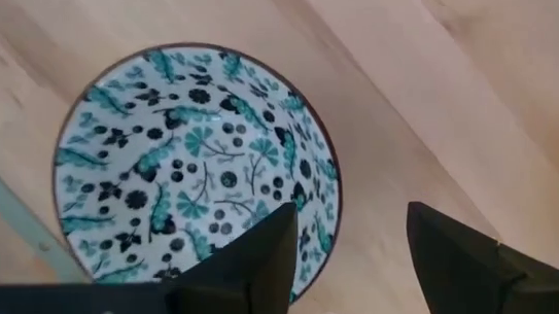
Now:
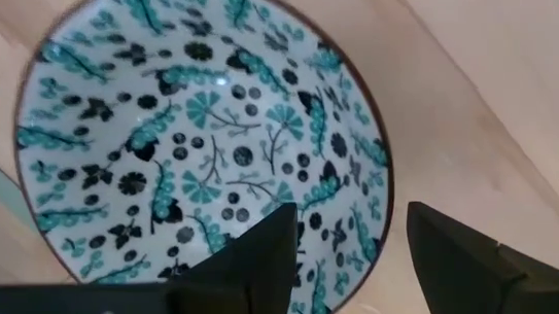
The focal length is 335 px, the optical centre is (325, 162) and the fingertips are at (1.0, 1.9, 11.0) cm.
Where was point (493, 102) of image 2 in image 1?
[423, 136]
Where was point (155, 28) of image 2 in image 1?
[170, 78]
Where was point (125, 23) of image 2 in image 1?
[149, 74]
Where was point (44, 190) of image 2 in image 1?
[70, 200]
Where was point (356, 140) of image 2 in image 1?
[317, 162]
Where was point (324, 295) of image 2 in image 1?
[292, 285]
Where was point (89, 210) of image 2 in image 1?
[101, 218]
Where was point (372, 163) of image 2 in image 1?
[327, 178]
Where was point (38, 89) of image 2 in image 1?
[78, 120]
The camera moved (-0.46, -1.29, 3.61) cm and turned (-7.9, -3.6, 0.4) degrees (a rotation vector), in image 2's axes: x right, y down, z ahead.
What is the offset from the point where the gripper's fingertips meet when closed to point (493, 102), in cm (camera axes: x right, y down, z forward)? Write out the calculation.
In image 1: (423, 136)
Lens distortion: small
Without the rotation = (423, 136) rotated by (7.9, 3.6, -0.4) degrees = (448, 87)
Shift in x = 448 - 493 = -45 px
Pixels from centre = 448 - 325 = 123 px
Depth = (focal length * move right - pixels from centre * move ahead) / shift = (335 * (-0.46) - 123 * 3.61) / (-45) = (-154.1 - 444.03) / (-45) = -598.13 / (-45) = 13.3 cm
Right of the camera = (x - centre x) * depth / focal length = (493 - 325) * 13.3 / 335 = 6.7 cm
Down from the camera = (y - centre y) * depth / focal length = (102 - 162) * 13.3 / 335 = -2.4 cm
From the fingertips = (right, down, depth) - fingertips = (6.7, -2.4, 13.3) - (1.0, 1.9, 11.0) = (5.7, -4.3, 2.3) cm
Between the fingers? no
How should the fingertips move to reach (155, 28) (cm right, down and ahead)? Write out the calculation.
In image 1: (170, 78)
Lens distortion: small
Without the rotation = (170, 78) rotated by (7.9, 3.6, -0.4) degrees = (188, 31)
Shift in x = 188 - 155 = 33 px
Pixels from centre = 188 - 325 = -137 px
Depth = (focal length * move right - pixels from centre * move ahead) / shift = (335 * (-0.46) - (-137) * 3.61) / 33 = (-154.1 - (-494.57)) / 33 = 340.47 / 33 = 10.3 cm
Right of the camera = (x - centre x) * depth / focal length = (155 - 325) * 10.3 / 335 = -5.2 cm
Down from the camera = (y - centre y) * depth / focal length = (28 - 162) * 10.3 / 335 = -4.1 cm
From the fingertips = (right, down, depth) - fingertips = (-5.2, -4.1, 10.3) - (1.0, 1.9, 11.0) = (-6.2, -6.0, -0.7) cm
Between the fingers? no
